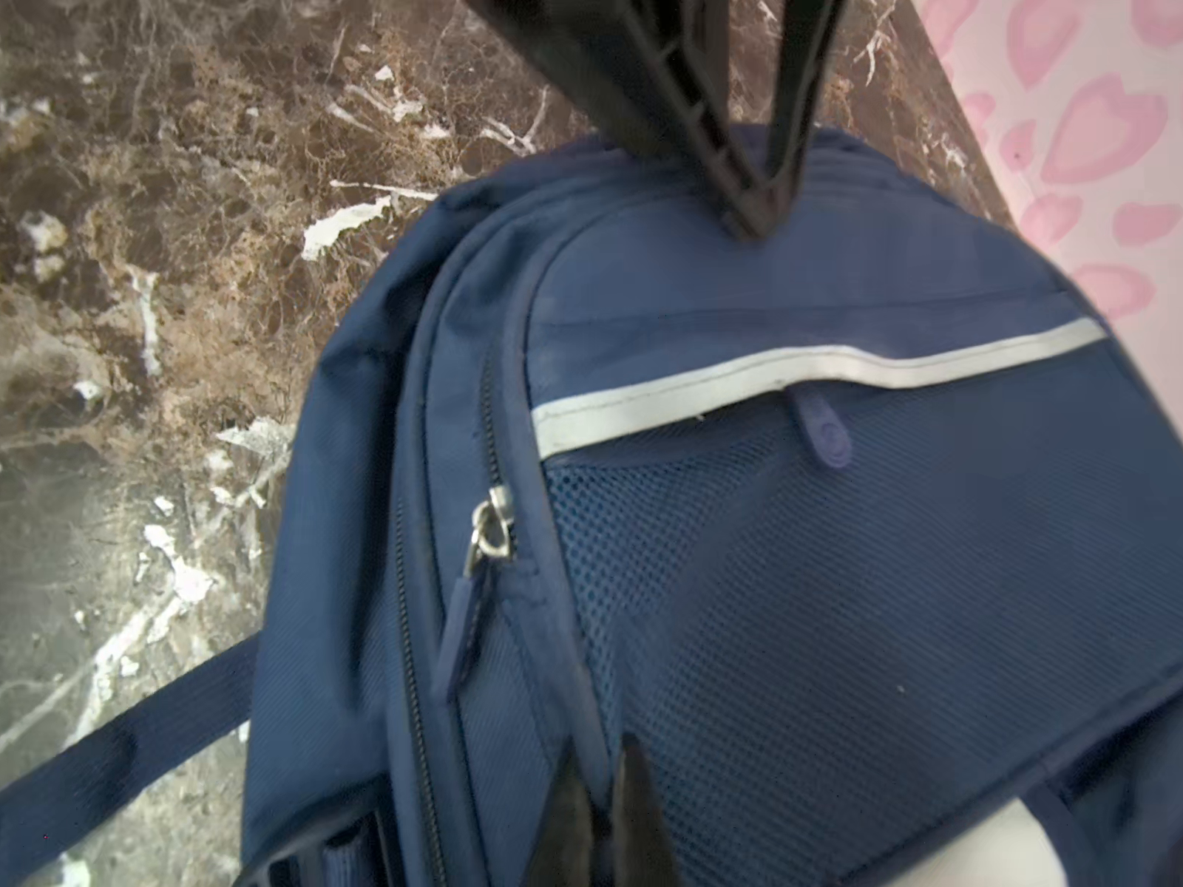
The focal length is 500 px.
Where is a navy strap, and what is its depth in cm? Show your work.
Position in the image: (10, 836)
Edges: (65, 749), (110, 816)
Size in pixels = √((110 - 65)² + (816 - 749)²) = 81 px
Real size ≈ 2.4 cm
Distance = focal length × real size / size in pixels = 500 × 2.4 / 81 = 14.8 cm
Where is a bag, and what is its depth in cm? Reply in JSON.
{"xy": [759, 574], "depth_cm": 11.5}
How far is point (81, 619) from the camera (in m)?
0.165
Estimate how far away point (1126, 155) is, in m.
0.386
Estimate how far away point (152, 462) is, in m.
0.184
